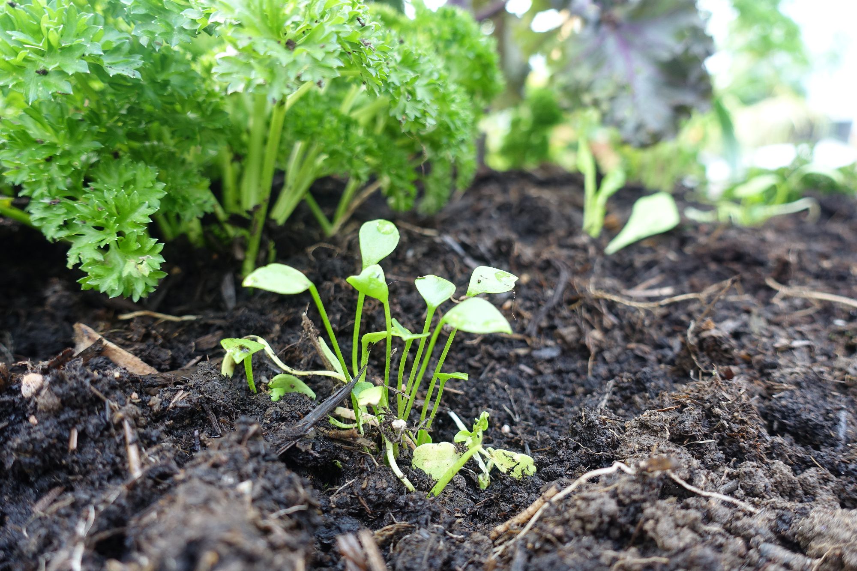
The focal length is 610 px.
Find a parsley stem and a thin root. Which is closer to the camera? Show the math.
Parsley stem: at (264, 185), depth ≈ 22.5 cm
Thin root: at (711, 494), depth ≈ 15.2 cm
Comparison: 15.2 < 22.5
Closer to the camera: thin root
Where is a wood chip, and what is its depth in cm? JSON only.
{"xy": [109, 351], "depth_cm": 18.5}
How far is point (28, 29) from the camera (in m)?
0.17
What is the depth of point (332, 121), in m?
0.22
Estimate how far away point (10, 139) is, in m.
0.18
